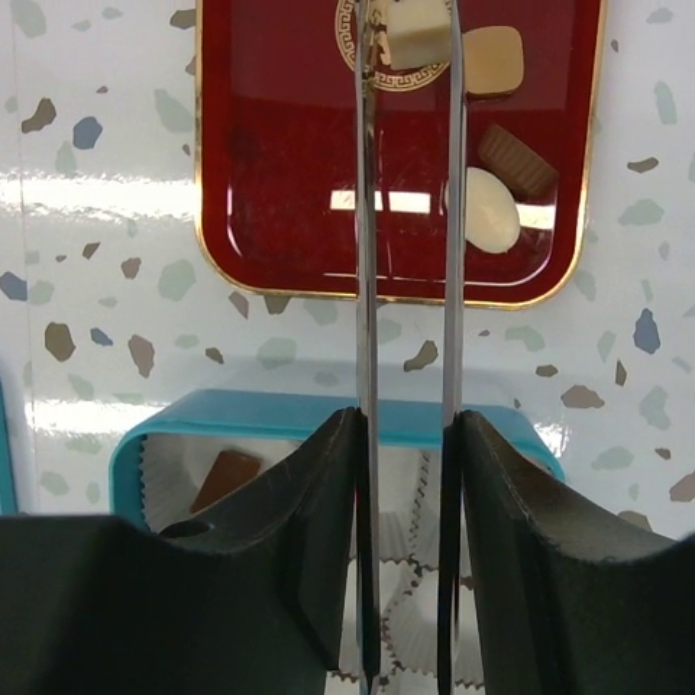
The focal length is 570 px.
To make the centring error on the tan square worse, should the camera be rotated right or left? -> left
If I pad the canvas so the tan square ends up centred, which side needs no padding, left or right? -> left
